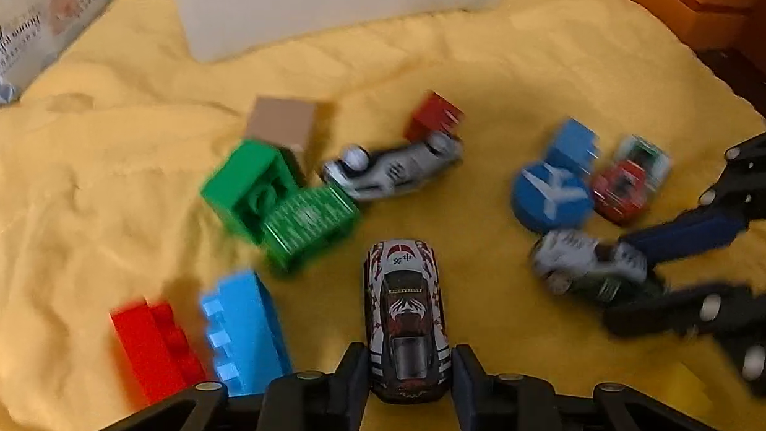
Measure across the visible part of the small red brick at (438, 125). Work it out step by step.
True size ≈ 2.3 cm
Edges: (412, 111), (454, 134)
Apparent size = √((454 - 412)² + (134 - 111)²) = 48 px
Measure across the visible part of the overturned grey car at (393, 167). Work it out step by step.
True size ≈ 6.3 cm
Edges: (322, 181), (461, 155)
Apparent size = √((461 - 322)² + (181 - 155)²) = 141 px
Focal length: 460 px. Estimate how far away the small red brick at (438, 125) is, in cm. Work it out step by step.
Depth = focal length × true size / apparent size = 460 × 2.3 / 48 = 22.0 cm
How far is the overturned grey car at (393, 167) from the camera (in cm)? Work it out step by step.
Depth = focal length × true size / apparent size = 460 × 6.3 / 141 = 20.6 cm
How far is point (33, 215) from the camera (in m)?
0.176
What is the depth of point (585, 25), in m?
0.308
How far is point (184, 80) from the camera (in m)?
0.243
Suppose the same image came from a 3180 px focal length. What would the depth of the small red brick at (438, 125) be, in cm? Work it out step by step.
Depth = focal length × true size / apparent size = 3180 × 2.3 / 48 = 152.4 cm
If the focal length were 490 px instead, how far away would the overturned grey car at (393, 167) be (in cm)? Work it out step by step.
Depth = focal length × true size / apparent size = 490 × 6.3 / 141 = 21.9 cm
